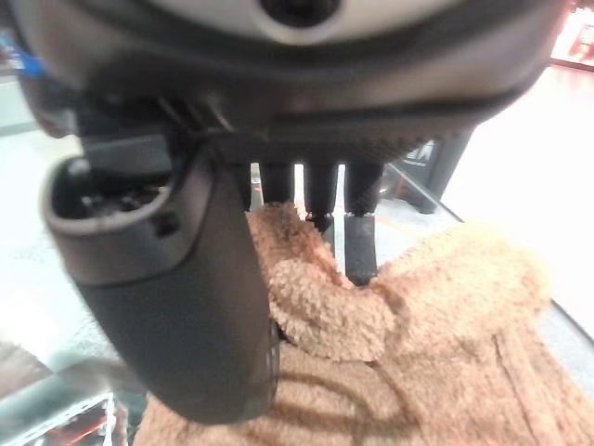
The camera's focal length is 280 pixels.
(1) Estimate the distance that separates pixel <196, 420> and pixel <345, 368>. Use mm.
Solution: Close to 44 millimeters.
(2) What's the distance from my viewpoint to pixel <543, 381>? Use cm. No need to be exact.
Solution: Approximately 10 centimeters.
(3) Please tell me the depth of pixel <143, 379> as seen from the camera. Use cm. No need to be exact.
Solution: Maybe 6 centimeters.
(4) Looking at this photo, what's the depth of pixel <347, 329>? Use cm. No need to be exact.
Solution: It's about 8 centimeters away.
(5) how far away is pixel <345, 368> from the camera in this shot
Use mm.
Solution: About 85 millimeters from the camera.
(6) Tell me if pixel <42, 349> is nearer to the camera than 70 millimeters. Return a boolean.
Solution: False
